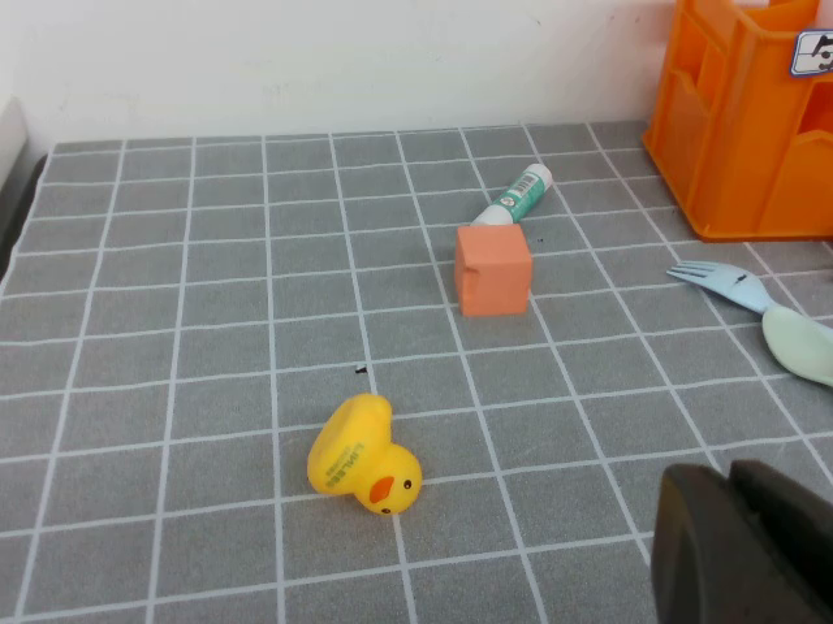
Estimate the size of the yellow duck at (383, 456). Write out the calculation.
Real size ≈ 4.6 cm
Edge pixels: (320, 433), (421, 470)
Apparent size = √((421 − 320)² + (470 − 433)²) = 108 px
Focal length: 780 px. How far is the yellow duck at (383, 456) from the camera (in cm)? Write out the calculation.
Depth = focal length × real size ÷ apparent size = 780 × 4.6 ÷ 108 = 33.2 cm
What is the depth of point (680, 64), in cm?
52.4
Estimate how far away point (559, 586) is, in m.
0.315
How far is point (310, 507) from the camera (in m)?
0.342
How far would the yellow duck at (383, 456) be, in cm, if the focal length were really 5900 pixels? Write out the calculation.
Depth = focal length × real size ÷ apparent size = 5900 × 4.6 ÷ 108 = 251.3 cm
